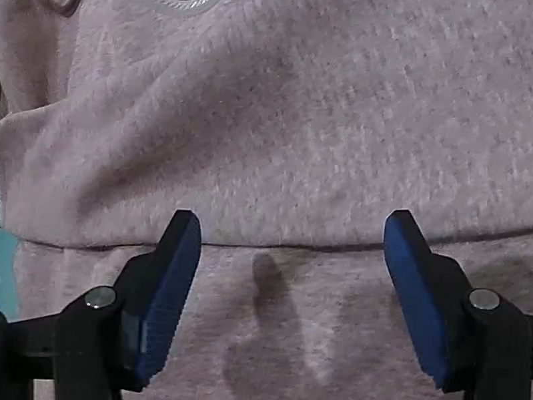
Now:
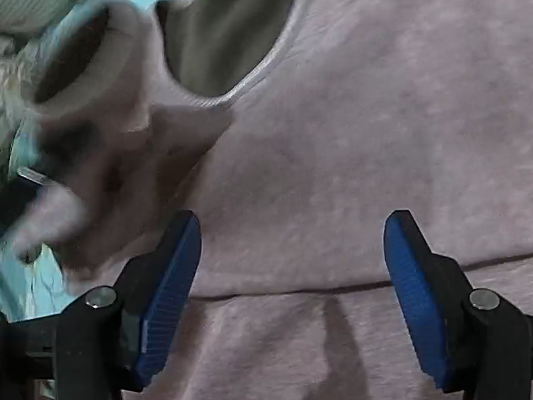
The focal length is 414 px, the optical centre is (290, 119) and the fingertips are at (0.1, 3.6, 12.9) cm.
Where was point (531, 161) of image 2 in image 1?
out of view
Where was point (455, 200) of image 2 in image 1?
[497, 147]
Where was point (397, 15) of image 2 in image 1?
out of view
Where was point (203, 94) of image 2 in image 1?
out of view
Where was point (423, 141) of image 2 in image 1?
[460, 68]
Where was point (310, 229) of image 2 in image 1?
[303, 166]
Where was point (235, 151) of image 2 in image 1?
[213, 59]
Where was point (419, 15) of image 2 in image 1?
out of view
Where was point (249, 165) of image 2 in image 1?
[230, 78]
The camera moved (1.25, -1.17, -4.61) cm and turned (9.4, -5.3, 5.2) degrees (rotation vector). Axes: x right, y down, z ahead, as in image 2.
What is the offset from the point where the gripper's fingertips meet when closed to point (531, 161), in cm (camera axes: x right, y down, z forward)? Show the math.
Same point in image 1: out of view, so can't triangulate
Depth by eye ~ 13.8 cm
Right of the camera ~ 9.2 cm
Down from the camera ~ 1.6 cm
From the fingertips = (right, down, depth) - fingertips = (9.2, 1.6, 13.8) - (0.1, 3.6, 12.9) = (9.1, -2.0, 0.9) cm
Would the fingertips close on that exact spot? no
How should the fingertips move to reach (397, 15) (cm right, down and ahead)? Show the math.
Same point in image 1: out of view, so can't triangulate
Depth by eye ~ 19.8 cm
Right of the camera ~ 5.3 cm
Down from the camera ~ -5.2 cm
From the fingertips = (right, down, depth) - fingertips = (5.3, -5.2, 19.8) - (0.1, 3.6, 12.9) = (5.2, -8.8, 6.9) cm
Would the fingertips close on that exact spot? no
